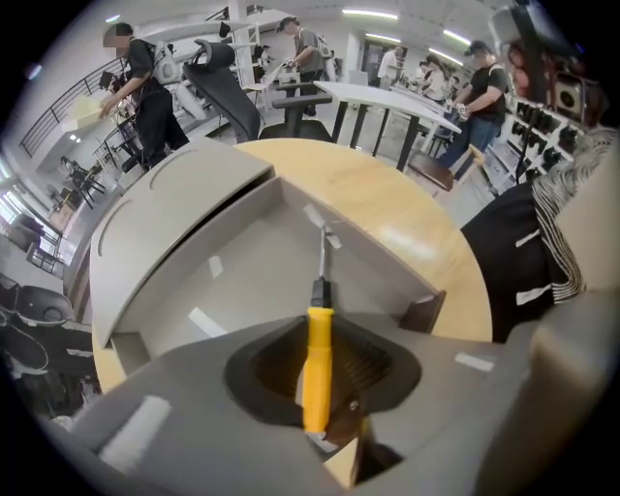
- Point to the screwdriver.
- (318, 358)
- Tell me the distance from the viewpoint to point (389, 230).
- 15.6 cm
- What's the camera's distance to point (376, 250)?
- 11.0 cm
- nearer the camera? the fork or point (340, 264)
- No fork in view
